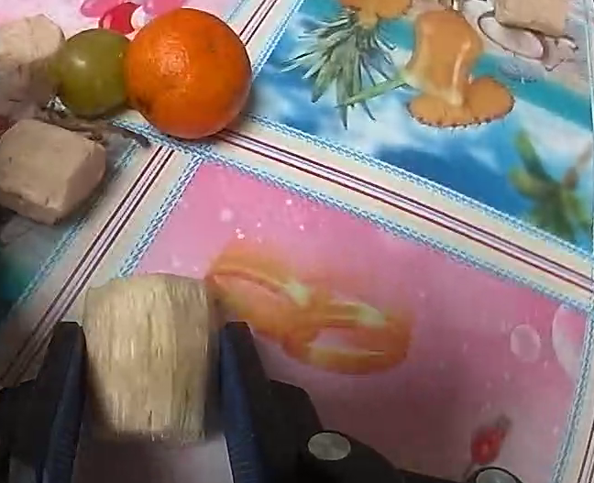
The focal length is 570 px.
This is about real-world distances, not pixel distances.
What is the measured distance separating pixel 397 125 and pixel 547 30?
0.098m

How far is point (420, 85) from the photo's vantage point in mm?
183

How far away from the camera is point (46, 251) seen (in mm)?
134

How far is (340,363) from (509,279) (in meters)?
0.055

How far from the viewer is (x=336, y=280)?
0.466ft

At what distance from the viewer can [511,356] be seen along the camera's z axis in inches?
5.42

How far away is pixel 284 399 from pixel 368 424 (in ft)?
0.125

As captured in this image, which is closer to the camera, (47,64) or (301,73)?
(47,64)

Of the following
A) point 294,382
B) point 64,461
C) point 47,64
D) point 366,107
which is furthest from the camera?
point 366,107

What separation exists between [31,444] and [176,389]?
1.36 inches

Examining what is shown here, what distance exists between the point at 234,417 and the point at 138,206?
0.071 meters

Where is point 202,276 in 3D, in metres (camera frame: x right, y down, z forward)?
(-0.023, 0.009, 0.137)

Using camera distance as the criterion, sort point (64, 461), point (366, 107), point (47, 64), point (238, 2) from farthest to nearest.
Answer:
1. point (238, 2)
2. point (366, 107)
3. point (47, 64)
4. point (64, 461)

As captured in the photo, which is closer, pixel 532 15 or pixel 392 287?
pixel 392 287

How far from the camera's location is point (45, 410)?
81 millimetres

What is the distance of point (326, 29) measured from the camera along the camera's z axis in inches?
7.56

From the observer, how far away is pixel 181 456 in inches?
4.53

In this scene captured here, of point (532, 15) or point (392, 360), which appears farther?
point (532, 15)

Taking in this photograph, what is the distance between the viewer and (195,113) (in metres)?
0.140

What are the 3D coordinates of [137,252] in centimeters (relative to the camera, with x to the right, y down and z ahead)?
(-4.0, 0.3, 13.8)

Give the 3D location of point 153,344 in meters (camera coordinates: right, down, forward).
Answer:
(-0.027, 0.020, 0.104)

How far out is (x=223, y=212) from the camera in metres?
0.147
